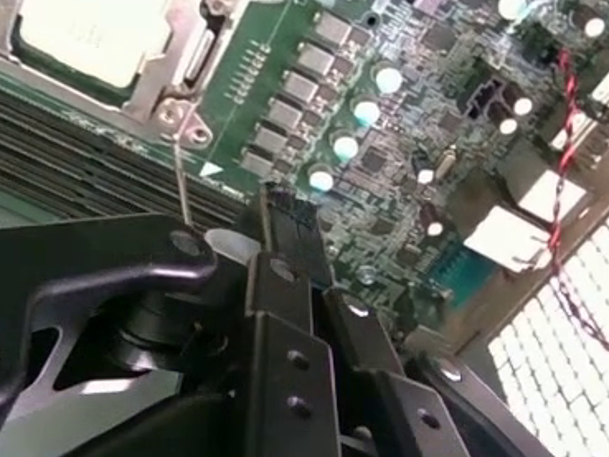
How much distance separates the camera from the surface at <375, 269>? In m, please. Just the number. 0.259
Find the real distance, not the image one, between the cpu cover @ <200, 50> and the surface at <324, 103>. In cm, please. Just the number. 4.5
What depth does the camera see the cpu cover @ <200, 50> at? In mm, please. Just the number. 207
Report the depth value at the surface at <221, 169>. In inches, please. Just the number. 9.3
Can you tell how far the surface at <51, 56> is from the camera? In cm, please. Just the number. 20.8
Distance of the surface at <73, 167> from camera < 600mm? yes
